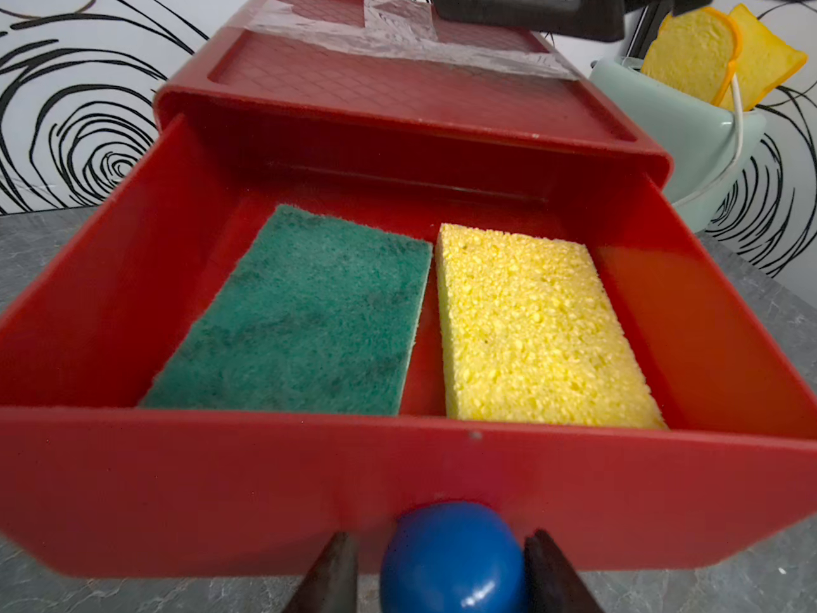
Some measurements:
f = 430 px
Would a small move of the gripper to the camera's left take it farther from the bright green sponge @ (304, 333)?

no

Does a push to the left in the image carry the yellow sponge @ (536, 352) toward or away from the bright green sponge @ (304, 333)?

toward

